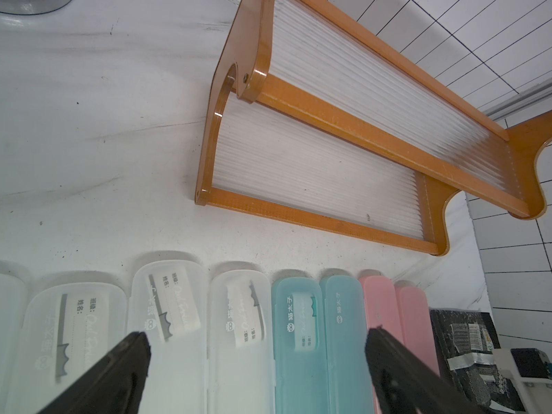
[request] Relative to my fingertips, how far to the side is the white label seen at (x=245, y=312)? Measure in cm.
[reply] Left: 0.3 cm.
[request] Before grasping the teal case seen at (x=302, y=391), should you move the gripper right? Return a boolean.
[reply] True
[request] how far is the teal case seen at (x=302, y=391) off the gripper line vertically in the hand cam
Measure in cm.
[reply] Down: 22.5 cm.
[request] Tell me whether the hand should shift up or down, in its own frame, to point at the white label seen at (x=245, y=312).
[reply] Down.
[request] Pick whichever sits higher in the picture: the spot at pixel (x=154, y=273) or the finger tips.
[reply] The spot at pixel (x=154, y=273).
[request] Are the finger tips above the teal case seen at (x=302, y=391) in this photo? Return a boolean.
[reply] True.
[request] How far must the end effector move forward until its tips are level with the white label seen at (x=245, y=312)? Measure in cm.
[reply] 13.5 cm.
